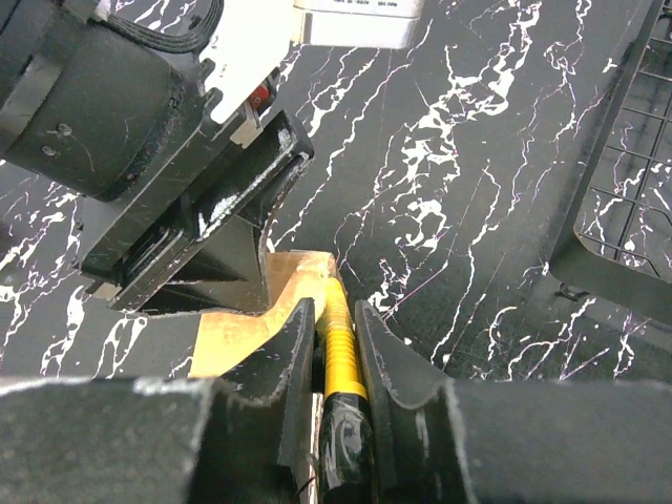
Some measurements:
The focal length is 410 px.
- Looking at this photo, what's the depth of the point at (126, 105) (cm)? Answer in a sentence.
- I'd say 12.4 centimetres.
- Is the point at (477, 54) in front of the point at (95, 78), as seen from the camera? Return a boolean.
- False
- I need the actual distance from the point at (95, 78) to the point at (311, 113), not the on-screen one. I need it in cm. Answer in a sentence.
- The distance is about 26.9 centimetres.
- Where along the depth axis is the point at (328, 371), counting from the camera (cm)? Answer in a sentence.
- I'd say 10.7 centimetres.
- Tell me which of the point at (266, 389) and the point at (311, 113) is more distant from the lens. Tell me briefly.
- the point at (311, 113)
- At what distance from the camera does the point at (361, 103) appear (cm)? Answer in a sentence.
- The depth is 36.6 centimetres.
